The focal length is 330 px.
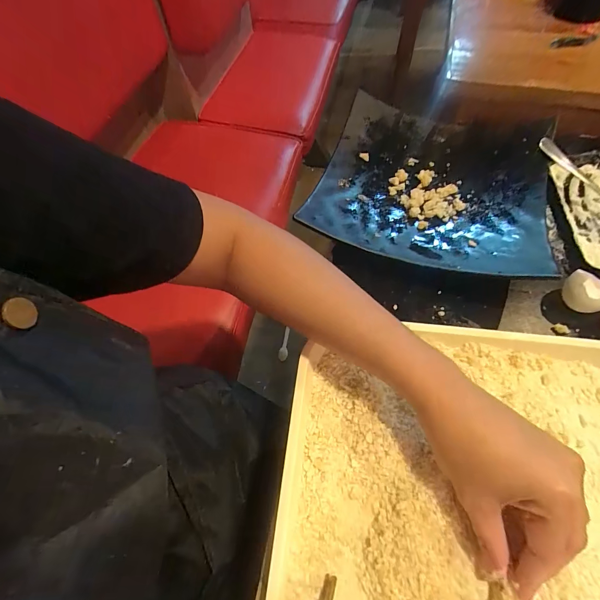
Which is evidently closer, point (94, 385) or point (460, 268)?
point (94, 385)

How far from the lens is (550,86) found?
391 millimetres

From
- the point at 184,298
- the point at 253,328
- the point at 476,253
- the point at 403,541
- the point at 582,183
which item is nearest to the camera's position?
the point at 403,541

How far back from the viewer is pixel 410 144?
17.10 inches

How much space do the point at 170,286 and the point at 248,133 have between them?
1.625ft

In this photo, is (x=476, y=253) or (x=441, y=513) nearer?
(x=441, y=513)

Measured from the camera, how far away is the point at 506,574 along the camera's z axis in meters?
0.208

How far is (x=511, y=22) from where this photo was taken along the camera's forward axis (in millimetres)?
511

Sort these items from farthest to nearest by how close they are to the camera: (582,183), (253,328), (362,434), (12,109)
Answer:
1. (253,328)
2. (582,183)
3. (362,434)
4. (12,109)

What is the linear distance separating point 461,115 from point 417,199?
133mm

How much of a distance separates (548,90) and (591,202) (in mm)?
140

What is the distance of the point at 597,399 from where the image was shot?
0.279 metres

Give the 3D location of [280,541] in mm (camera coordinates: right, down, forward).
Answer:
(-13, 169, 233)

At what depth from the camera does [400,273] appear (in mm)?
343

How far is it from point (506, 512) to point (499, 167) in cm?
36.3

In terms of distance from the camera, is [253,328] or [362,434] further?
[253,328]

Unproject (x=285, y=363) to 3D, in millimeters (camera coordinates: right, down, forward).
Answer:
(-51, 220, 1147)

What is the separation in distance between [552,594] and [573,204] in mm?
381

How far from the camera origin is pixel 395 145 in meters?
0.430

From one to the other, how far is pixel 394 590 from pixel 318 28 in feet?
4.204

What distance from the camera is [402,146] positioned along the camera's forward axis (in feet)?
1.422

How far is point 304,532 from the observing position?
0.237 meters

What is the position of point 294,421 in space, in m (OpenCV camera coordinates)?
(-0.005, 0.100, 0.274)
